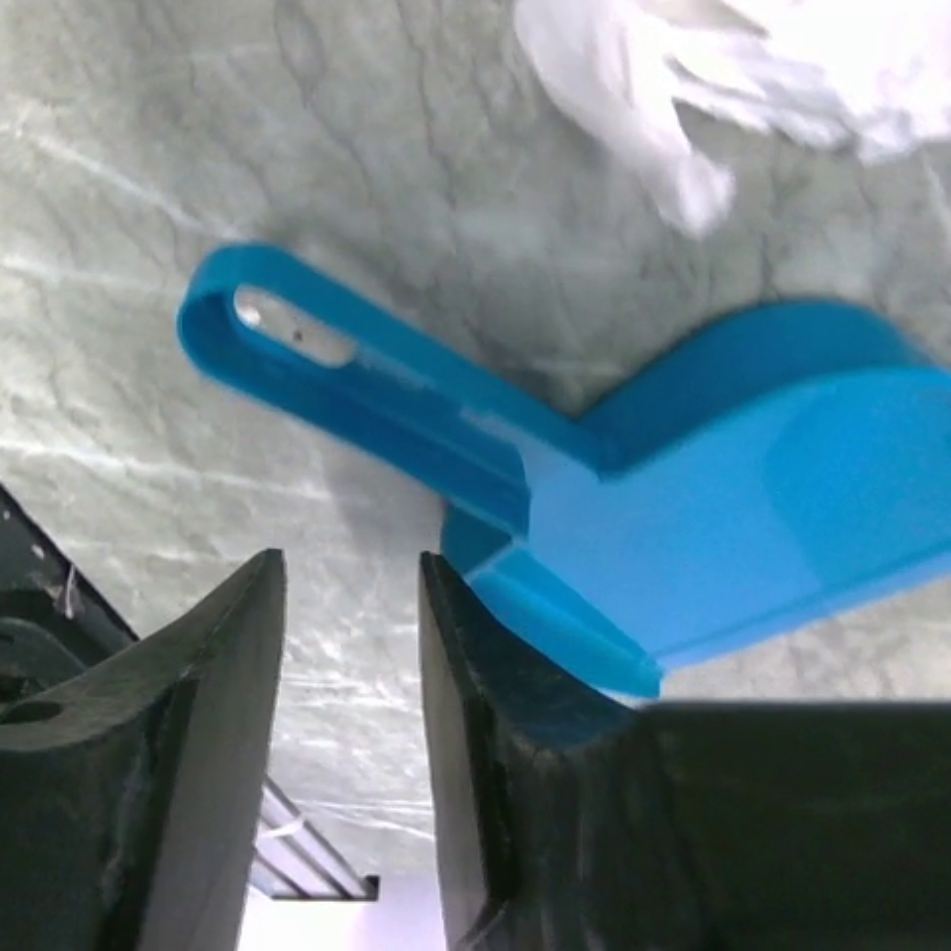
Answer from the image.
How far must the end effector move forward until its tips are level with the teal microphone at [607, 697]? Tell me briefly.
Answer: I can't answer that: there isn't a teal microphone in the photo.
